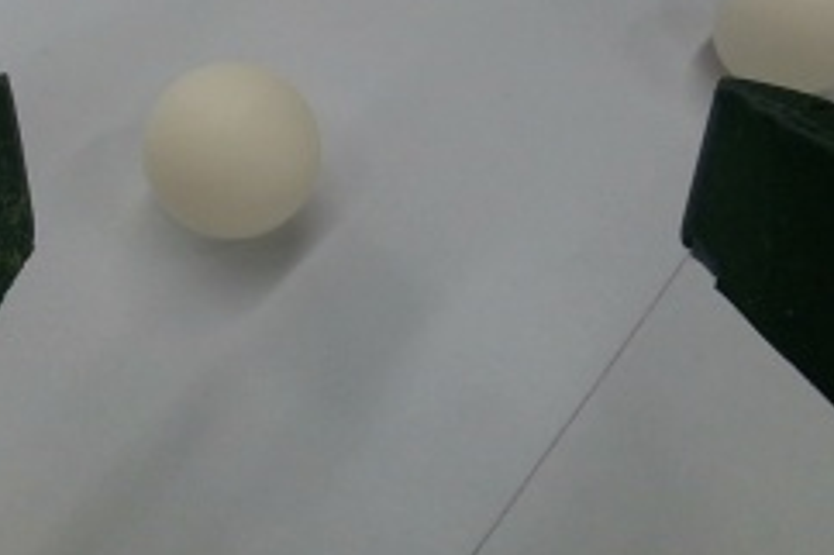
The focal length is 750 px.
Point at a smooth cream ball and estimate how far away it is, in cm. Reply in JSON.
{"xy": [232, 146], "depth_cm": 15.3}
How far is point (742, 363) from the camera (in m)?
0.174
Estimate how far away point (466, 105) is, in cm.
20.8
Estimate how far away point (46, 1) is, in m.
0.214
